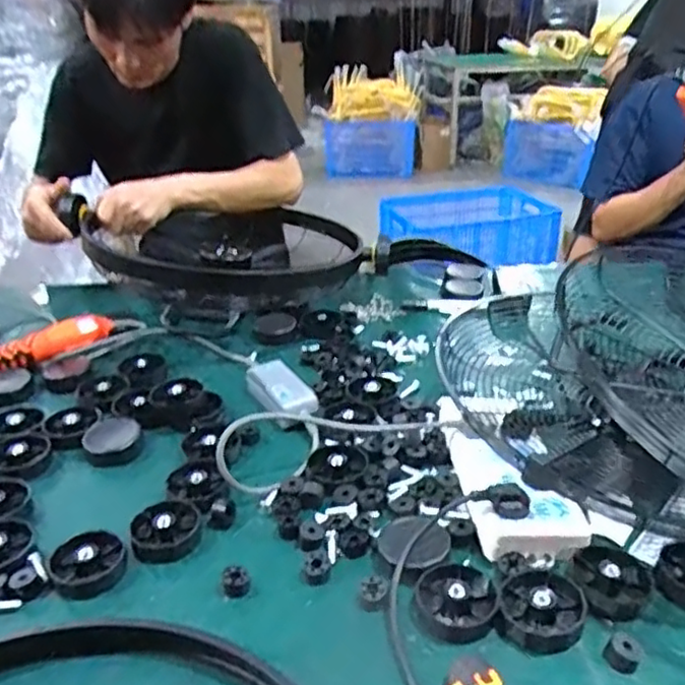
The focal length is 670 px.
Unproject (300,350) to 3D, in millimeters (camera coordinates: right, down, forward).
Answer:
(-60, 11, 950)

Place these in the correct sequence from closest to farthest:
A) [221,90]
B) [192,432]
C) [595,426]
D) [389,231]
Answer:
[595,426] < [192,432] < [221,90] < [389,231]

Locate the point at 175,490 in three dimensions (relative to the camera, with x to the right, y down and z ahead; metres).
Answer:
(-0.177, 0.157, 0.710)

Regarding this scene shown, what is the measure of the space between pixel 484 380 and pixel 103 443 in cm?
47.9

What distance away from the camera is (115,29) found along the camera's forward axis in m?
0.95

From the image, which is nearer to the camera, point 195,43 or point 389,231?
point 195,43

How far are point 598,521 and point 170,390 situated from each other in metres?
0.50

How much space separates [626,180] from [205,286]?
3.251ft

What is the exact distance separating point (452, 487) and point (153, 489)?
1.035 ft

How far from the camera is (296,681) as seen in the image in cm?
51.2

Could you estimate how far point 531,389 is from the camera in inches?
35.00

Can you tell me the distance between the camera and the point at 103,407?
845 millimetres

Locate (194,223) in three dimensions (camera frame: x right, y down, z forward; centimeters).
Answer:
(-26.5, -21.4, 119.9)

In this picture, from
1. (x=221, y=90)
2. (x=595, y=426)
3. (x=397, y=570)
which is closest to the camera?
(x=397, y=570)

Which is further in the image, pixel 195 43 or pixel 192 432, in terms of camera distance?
pixel 195 43

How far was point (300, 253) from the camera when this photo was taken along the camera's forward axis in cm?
126.4

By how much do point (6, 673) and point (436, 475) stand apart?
41.8 cm

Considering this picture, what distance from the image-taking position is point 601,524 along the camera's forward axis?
66.2 cm

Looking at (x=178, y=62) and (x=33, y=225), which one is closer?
(x=33, y=225)

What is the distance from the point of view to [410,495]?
68.1cm

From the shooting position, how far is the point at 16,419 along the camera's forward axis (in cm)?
80.6

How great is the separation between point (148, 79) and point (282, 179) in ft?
0.89

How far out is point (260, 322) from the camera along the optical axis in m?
1.01
